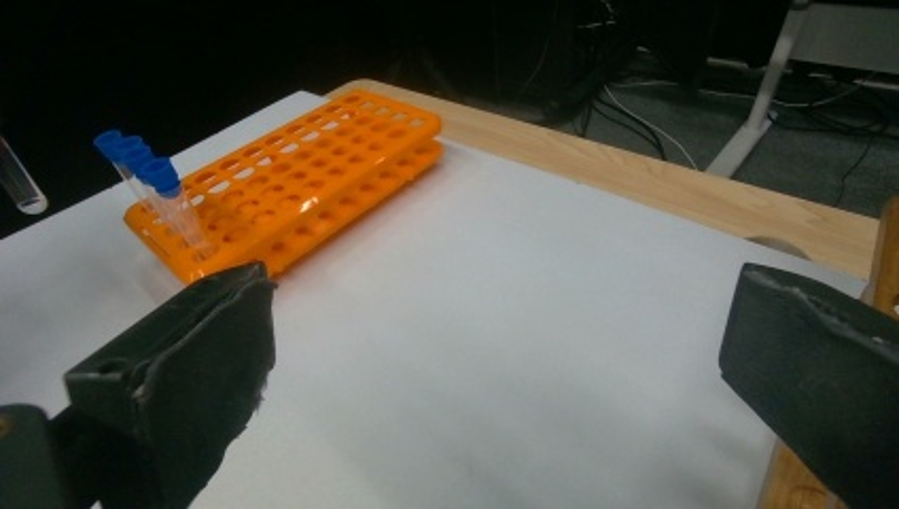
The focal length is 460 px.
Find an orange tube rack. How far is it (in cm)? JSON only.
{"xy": [276, 196], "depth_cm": 34.6}
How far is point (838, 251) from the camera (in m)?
0.333
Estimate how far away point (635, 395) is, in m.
0.251
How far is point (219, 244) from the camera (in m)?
0.310
